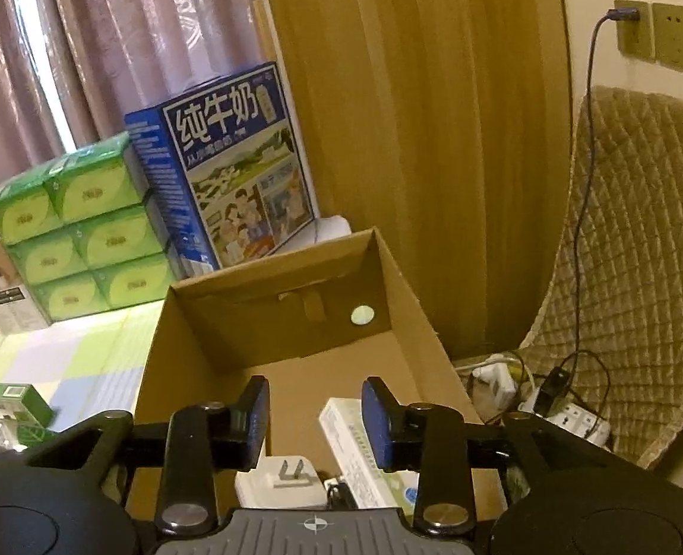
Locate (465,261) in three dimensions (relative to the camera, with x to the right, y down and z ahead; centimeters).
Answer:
(24.6, -3.2, 86.2)

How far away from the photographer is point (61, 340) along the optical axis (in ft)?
1.994

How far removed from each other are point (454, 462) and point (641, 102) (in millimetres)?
638

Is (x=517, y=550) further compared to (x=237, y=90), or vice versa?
(x=237, y=90)

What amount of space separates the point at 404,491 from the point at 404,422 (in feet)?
0.709

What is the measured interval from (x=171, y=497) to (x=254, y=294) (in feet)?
1.258

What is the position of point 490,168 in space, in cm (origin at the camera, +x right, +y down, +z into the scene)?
(27.2, -19.7, 76.6)

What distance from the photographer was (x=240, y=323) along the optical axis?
45.3 cm

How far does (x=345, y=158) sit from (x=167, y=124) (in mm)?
311

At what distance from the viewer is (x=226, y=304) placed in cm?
43.7

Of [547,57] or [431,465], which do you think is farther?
[547,57]

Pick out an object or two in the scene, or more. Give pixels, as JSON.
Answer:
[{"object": "long white medicine box", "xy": [364, 458]}]

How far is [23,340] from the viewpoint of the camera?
0.626 meters

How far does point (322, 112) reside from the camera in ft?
2.191

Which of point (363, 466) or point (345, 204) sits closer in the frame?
point (363, 466)

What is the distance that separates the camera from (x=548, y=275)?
922 millimetres

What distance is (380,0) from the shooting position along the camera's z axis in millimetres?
585

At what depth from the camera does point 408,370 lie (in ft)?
1.456
